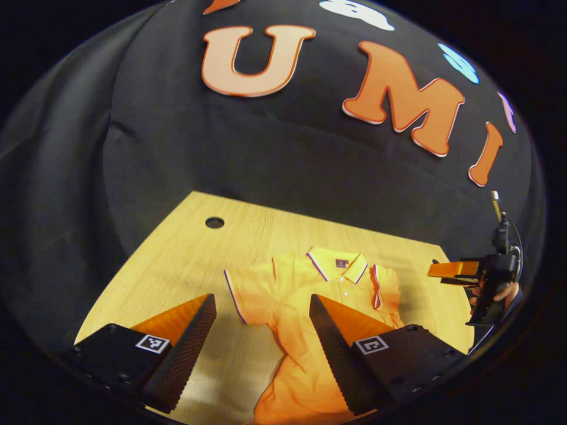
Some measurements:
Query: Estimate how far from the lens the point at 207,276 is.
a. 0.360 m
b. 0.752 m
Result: a.
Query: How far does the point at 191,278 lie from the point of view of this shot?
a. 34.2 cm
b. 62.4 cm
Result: a.
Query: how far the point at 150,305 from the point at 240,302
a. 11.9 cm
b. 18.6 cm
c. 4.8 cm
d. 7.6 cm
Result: b.
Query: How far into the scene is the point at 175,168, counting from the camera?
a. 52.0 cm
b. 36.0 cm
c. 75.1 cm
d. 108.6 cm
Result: a.
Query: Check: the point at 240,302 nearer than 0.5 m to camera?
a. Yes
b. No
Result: a.
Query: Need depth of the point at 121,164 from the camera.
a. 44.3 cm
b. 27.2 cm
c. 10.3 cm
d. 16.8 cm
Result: a.
